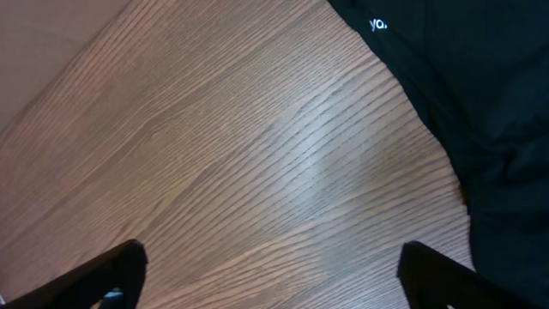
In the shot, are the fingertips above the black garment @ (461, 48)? No.
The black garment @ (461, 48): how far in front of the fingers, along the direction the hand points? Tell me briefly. 0.208 m from the fingertips.
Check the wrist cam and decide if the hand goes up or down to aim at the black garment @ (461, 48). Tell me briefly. Direction: up.
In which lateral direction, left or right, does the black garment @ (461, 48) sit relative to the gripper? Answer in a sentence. I'm going with right.
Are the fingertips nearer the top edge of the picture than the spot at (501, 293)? Yes.
